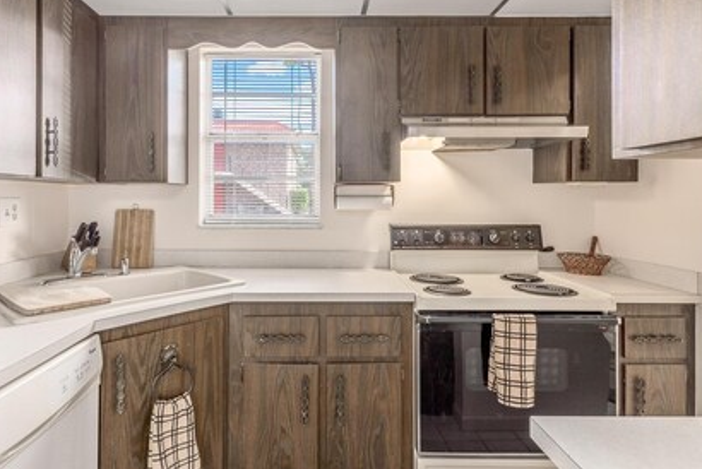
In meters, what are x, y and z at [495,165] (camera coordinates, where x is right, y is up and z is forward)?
(0.81, 0.40, 2.94)

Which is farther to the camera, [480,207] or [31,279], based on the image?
[480,207]

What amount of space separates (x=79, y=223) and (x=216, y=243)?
750 millimetres

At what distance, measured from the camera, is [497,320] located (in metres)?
2.15

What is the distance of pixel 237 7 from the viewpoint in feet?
7.58

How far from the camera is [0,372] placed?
3.62ft

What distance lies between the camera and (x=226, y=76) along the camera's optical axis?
278cm

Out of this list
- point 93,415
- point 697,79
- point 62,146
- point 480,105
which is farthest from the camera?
point 480,105

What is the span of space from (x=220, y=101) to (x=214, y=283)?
1070 millimetres

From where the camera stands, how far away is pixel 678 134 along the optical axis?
0.64 metres

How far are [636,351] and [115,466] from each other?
2148mm

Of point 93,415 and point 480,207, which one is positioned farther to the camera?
point 480,207

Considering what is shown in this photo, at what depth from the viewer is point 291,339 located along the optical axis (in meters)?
2.17

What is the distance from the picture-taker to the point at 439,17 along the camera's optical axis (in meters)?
2.53

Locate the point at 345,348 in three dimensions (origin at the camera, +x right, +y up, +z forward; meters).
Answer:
(-0.03, -0.48, 2.19)

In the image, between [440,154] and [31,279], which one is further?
[440,154]

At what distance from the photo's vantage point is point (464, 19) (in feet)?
8.35

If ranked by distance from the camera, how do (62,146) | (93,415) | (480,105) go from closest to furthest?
(93,415) → (62,146) → (480,105)

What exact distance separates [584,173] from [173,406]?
2219 millimetres

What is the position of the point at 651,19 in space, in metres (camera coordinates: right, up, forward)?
(0.39, 0.28, 0.68)

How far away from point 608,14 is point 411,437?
218 centimetres

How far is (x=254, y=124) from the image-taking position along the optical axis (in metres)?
2.83

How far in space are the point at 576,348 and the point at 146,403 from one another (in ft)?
5.64
